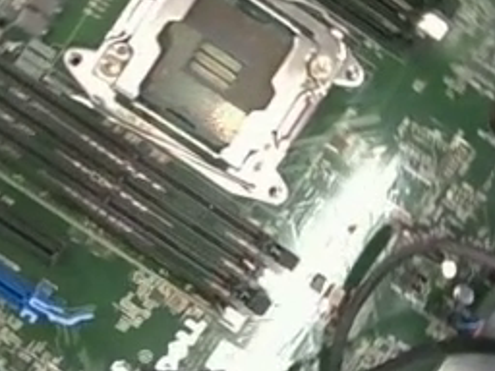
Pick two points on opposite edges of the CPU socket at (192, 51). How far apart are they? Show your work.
Physical size ≈ 8.4 cm
Edges: (123, 8), (306, 121)
Size in the image = sqrt((306 - 123)^2 + (121 - 8)^2) = 215 px
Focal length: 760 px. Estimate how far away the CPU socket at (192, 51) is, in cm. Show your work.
Depth = focal length * physical size / size in the image = 760 * 8.4 / 215 = 29.7 cm
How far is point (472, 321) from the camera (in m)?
0.292
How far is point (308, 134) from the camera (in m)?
0.304
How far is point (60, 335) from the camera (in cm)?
30.1
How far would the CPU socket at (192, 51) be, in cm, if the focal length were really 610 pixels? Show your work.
Depth = focal length * physical size / size in the image = 610 * 8.4 / 215 = 23.8 cm
